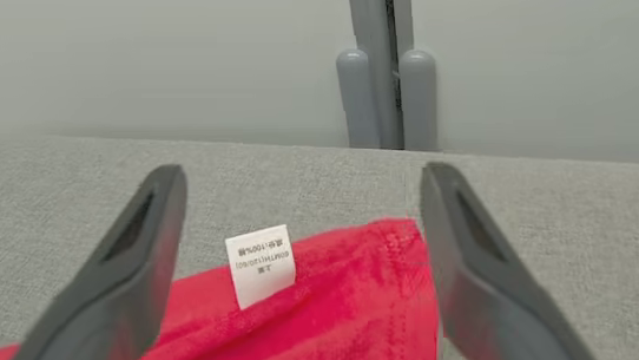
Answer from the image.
The camera sees the care tag at (262,264) at a depth of 23.6 centimeters.
Width-wise, the care tag at (262,264) comes in at 2.6 centimeters.
